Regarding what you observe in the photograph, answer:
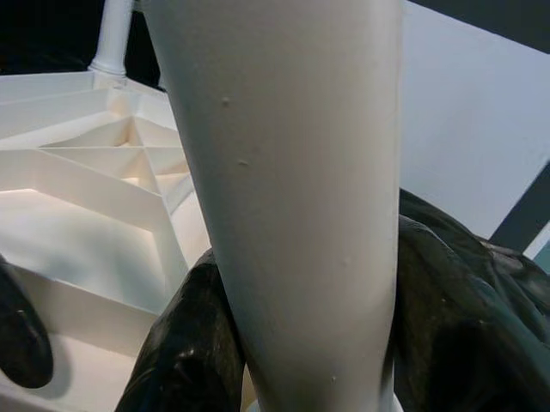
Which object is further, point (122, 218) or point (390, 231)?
point (122, 218)

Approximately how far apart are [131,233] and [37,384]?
12.5 centimetres

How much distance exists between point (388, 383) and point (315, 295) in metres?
0.030

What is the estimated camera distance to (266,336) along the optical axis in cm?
6.2

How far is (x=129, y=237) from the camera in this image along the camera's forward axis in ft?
0.825

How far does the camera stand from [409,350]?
0.061 meters

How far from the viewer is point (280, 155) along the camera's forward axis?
5.2cm

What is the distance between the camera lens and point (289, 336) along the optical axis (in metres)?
0.060

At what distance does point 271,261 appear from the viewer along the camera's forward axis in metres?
0.056

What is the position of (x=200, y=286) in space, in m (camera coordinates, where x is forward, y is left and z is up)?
(0.065, 0.014, -0.016)

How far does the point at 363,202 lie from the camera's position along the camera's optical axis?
5.5 centimetres

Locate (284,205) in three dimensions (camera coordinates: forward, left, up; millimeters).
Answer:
(54, -1, -1)

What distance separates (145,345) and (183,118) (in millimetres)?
39

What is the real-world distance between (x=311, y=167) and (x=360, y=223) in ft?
0.040

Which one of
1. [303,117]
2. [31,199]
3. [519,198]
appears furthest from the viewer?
[519,198]

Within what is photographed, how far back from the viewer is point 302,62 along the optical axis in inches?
1.96

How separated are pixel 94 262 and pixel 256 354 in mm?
188

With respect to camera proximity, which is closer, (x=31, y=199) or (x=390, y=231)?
(x=390, y=231)

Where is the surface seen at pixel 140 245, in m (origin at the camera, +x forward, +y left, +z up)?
(0.248, 0.097, -0.032)

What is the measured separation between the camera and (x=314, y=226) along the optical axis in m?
0.054

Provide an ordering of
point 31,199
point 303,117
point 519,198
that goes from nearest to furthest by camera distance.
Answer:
point 303,117
point 31,199
point 519,198
